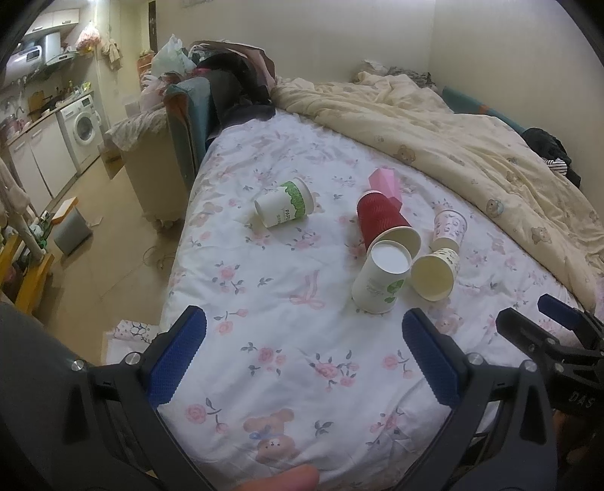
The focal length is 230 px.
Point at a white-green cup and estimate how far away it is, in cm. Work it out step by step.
Location: (285, 202)
Edges: (257, 214), (310, 193)
Span in the image = √((310 − 257)² + (214 − 193)²) = 57 px
Physical span ≈ 9.2 cm
Depth = focal length × physical span / span in the image = 230 × 9.2 / 57 = 37.1 cm
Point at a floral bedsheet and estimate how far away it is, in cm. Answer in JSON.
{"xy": [287, 302], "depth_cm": 29.6}
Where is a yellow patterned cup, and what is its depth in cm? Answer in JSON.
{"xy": [436, 274], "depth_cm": 28.9}
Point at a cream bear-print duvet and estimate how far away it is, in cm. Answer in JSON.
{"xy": [472, 144], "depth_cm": 64.1}
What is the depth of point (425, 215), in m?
0.456
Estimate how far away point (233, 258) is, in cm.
33.2
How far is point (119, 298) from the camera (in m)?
0.756
